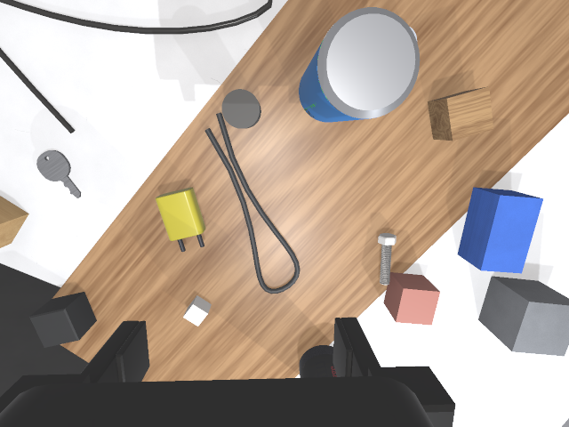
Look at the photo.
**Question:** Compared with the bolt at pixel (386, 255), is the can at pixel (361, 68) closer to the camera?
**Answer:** yes

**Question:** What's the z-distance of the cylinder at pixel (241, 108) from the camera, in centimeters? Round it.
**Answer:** 26 centimeters

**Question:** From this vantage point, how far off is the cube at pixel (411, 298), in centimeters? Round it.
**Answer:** 31 centimeters

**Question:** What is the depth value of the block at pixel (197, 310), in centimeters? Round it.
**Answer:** 33 centimeters

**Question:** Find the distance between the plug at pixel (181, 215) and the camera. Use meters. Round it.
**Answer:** 0.30 meters

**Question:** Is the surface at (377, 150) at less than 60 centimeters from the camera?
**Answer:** yes

